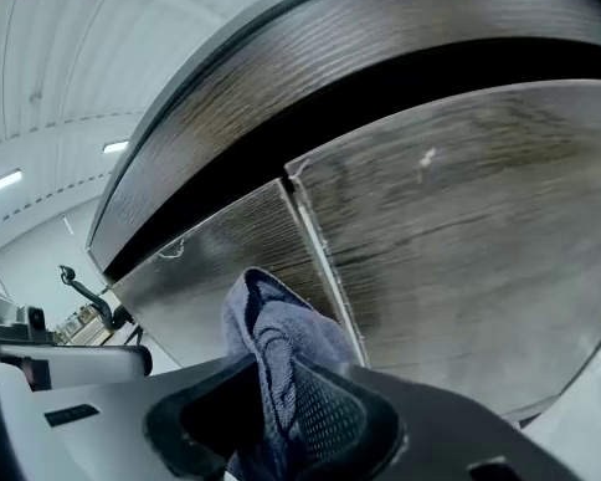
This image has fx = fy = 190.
the depth at the surface at (116,313)?
(A) 126.0 cm
(B) 590.2 cm
(C) 272.8 cm
(A) 126.0 cm
What's the camera's distance to the surface at (370,306)?
(A) 42.3 cm
(B) 23.5 cm
(C) 13.0 cm
(C) 13.0 cm
For the log: distance between the surface at (358,261) and the surface at (414,308)?
(A) 5.7 cm
(B) 11.3 cm
(A) 5.7 cm
Compute the depth of the surface at (137,271) in camera coordinates.
(A) 10.8 cm
(B) 18.6 cm
(B) 18.6 cm
How far into the scene is the surface at (263,266), counting from the camera?
(A) 13.6 cm
(B) 27.7 cm
(A) 13.6 cm
If I'm looking through this camera, how far away is the surface at (414,308)?
(A) 51.8 cm
(B) 25.1 cm
(C) 12.2 cm
(C) 12.2 cm
